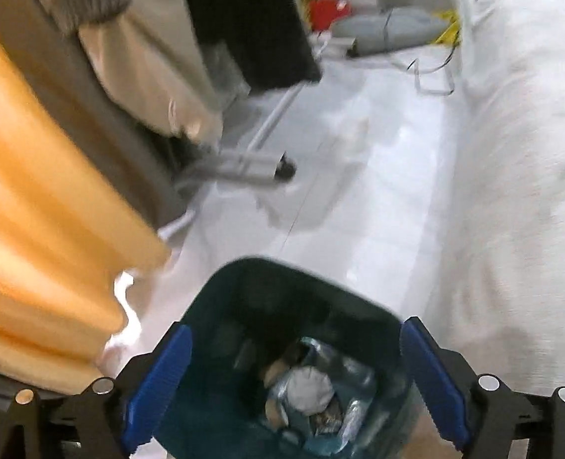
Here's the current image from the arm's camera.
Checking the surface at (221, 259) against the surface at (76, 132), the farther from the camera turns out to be the surface at (221, 259).
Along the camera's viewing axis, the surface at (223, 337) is 35 centimeters out.
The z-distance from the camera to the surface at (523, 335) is 11 centimeters.
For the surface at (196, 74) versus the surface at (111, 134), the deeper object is the surface at (111, 134).
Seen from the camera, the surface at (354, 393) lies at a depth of 44 centimeters.
